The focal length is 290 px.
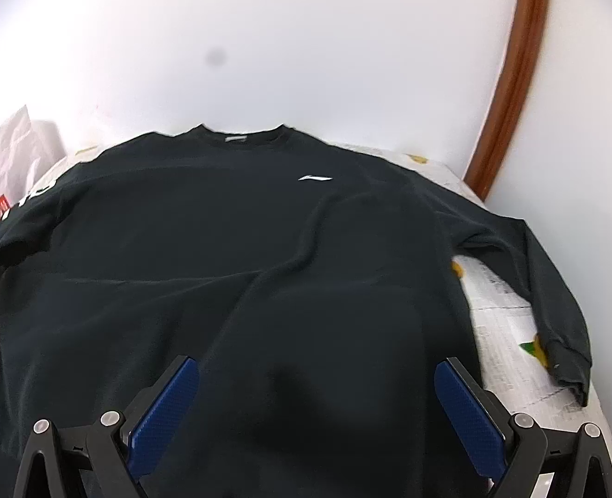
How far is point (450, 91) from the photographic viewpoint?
0.499 metres

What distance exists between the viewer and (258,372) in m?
0.167

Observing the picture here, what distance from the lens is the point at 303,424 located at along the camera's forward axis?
151mm

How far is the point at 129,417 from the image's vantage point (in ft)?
0.204

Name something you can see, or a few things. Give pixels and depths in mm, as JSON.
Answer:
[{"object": "table", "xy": [510, 314], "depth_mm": 263}]

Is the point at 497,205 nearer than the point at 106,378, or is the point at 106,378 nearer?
the point at 106,378

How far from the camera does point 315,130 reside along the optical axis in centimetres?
55.9

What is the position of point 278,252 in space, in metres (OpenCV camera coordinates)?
(-0.027, 0.003, 0.280)

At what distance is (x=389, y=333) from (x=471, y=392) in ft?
0.454

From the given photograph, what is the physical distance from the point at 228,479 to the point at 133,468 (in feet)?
0.317

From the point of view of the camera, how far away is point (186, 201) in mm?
330

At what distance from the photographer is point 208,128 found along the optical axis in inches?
20.36

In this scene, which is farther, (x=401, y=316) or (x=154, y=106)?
(x=154, y=106)

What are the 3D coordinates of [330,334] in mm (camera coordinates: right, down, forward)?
(18, 62, 203)

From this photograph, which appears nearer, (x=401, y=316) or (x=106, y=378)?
(x=106, y=378)

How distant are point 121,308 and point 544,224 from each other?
66.4 centimetres

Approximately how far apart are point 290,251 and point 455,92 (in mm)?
533

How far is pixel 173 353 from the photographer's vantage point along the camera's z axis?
17.2cm
